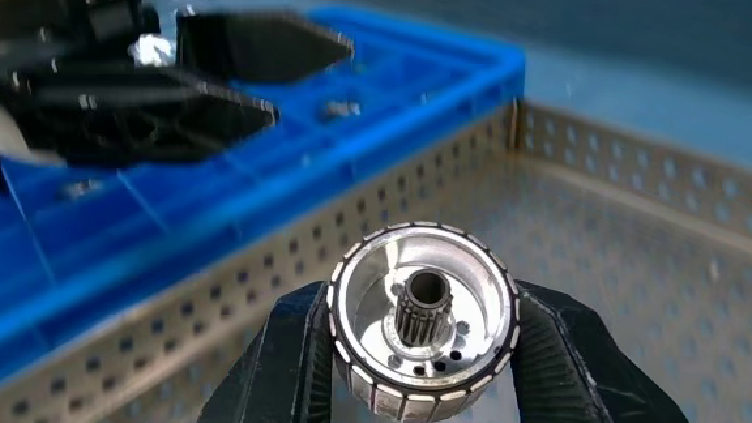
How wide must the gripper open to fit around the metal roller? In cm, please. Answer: 3.1
